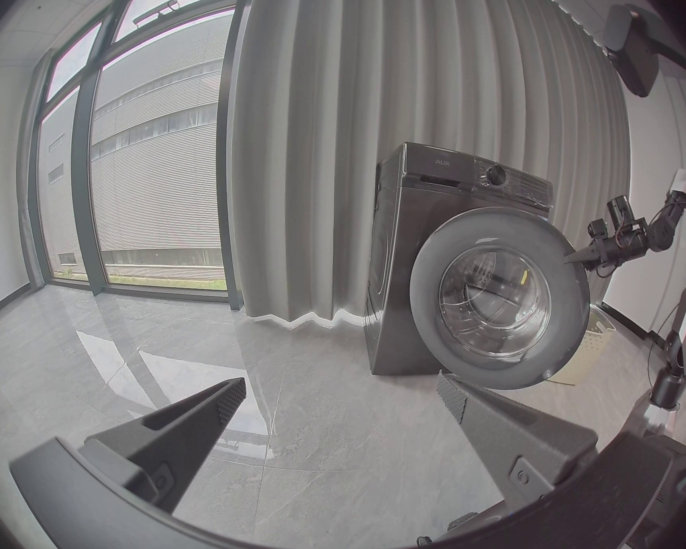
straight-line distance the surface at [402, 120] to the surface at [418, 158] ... 20.4 inches.
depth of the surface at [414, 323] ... 27.2 inches.
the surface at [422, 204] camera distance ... 21.3 inches.
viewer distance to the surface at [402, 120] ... 31.7 inches.
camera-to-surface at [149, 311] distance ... 40.6 inches.
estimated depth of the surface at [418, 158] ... 19.3 inches.
